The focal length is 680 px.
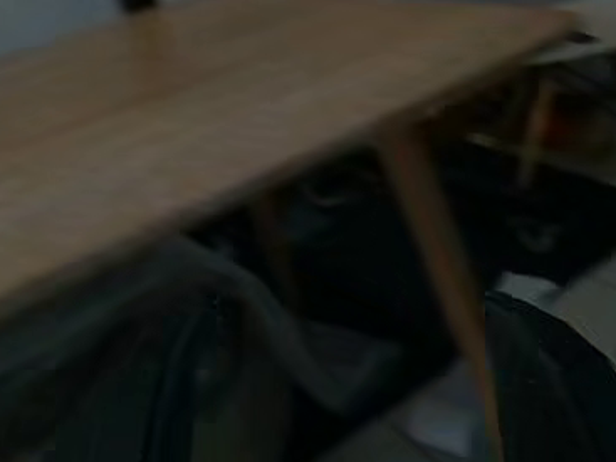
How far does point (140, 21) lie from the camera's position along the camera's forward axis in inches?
33.72

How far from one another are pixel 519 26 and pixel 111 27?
20.84 inches

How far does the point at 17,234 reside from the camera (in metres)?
0.374

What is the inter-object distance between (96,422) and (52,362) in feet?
2.237

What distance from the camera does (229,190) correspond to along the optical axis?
386mm

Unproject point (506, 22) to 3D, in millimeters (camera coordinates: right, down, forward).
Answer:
(161, -169, 559)

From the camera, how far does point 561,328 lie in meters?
0.095

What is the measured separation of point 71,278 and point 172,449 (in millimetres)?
294

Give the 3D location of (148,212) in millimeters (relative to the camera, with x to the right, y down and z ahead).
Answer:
(-88, -10, 371)

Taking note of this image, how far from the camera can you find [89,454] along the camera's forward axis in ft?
0.242

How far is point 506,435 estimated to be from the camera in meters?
0.103

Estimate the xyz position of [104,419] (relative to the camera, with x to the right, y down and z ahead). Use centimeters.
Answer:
(-2.4, 2.2, 7.8)

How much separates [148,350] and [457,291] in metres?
0.632

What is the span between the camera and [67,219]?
37.5 centimetres

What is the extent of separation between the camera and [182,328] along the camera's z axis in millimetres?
96

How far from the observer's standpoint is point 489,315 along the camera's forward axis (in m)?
0.113
